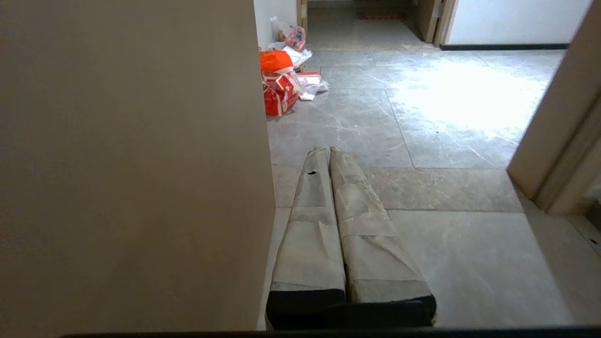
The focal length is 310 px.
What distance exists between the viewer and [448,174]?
122.8 centimetres

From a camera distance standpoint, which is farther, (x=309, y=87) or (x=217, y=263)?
(x=309, y=87)

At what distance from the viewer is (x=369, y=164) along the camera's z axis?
1.290m

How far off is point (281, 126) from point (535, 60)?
204.8cm

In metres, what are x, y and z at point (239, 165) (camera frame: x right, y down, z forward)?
(-0.119, -0.017, 0.583)

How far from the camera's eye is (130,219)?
24.2 cm

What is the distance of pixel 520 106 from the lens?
1.677m

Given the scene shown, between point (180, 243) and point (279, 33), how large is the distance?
224.3cm

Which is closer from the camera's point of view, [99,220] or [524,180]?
[99,220]

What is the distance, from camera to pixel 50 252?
0.556 ft

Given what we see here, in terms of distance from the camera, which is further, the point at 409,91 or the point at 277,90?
the point at 409,91

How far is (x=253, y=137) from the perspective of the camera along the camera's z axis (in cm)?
71.8

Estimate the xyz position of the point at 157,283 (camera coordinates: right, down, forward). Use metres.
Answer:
(-0.136, 0.103, 0.285)

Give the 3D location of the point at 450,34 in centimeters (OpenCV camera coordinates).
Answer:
(117.0, -109.8, 237.5)

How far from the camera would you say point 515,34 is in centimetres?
235.7

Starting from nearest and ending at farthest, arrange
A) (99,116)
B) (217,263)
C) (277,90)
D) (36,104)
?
(36,104) < (99,116) < (217,263) < (277,90)

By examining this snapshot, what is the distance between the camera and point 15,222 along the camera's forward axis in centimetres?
14.9

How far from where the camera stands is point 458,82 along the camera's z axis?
6.405 feet

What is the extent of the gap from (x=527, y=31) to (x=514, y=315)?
2.461 metres

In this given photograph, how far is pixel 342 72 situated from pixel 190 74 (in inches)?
75.91

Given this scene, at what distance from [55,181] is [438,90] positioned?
2.018 metres

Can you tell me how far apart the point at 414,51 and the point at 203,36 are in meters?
2.441

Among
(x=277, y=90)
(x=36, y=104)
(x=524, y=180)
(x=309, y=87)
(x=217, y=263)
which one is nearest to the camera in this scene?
(x=36, y=104)
